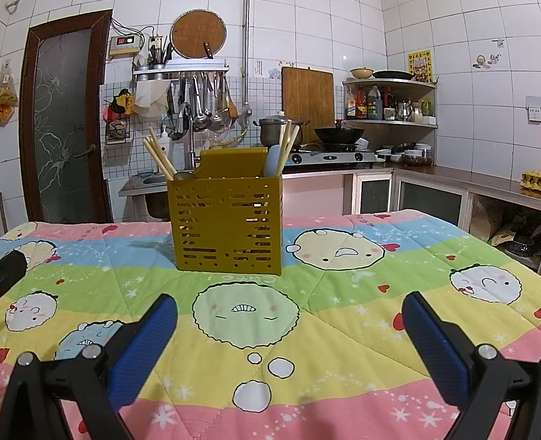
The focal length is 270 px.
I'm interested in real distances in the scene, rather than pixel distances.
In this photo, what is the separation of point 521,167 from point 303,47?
1738 millimetres

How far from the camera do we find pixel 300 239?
1.504ft

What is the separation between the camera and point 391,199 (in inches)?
63.58

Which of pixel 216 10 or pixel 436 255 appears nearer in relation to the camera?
pixel 436 255

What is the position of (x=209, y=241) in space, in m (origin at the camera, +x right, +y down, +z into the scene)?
(-0.082, 0.028, 0.363)

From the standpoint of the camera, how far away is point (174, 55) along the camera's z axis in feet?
4.64

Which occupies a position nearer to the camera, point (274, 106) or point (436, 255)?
point (436, 255)

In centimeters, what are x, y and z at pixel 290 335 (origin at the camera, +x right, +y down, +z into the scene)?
(1.8, 10.8, 24.0)

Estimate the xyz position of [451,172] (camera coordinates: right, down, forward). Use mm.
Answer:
(1175, -309, 1488)

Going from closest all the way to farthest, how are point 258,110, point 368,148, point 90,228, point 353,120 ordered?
point 90,228 → point 258,110 → point 353,120 → point 368,148

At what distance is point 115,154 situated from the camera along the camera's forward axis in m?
1.46

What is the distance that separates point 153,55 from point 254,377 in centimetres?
173.1

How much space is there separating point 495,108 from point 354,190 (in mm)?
1177

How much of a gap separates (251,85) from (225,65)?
23.0 centimetres

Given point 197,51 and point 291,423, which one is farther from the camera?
point 197,51

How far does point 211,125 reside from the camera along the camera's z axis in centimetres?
157.4

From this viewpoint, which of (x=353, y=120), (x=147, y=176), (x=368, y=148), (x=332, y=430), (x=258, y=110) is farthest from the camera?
(x=368, y=148)

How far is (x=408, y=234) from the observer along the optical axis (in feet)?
1.43

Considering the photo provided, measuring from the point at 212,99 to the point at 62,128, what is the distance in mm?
1006

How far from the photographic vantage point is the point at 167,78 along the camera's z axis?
54.93 inches

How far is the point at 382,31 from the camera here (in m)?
1.94

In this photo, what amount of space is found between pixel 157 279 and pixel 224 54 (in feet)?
5.48

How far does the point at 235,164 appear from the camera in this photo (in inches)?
16.04
